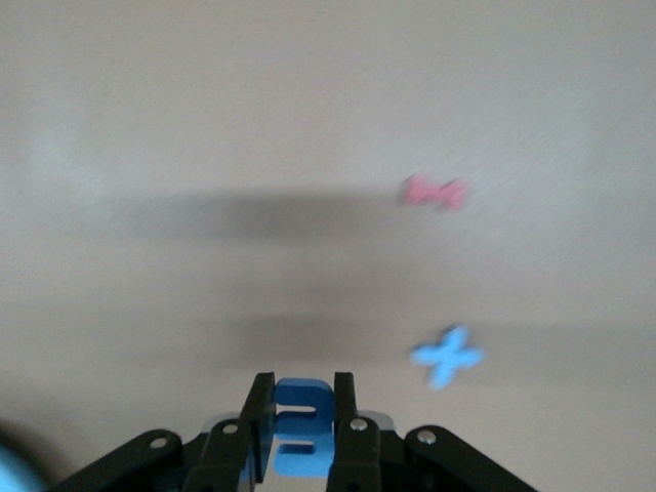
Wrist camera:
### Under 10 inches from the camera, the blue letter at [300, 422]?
yes

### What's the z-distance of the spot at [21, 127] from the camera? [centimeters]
27.0

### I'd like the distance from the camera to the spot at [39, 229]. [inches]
10.9

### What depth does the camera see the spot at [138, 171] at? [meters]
0.261

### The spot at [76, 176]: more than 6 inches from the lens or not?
yes

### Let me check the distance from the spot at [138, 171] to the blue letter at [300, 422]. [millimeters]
199

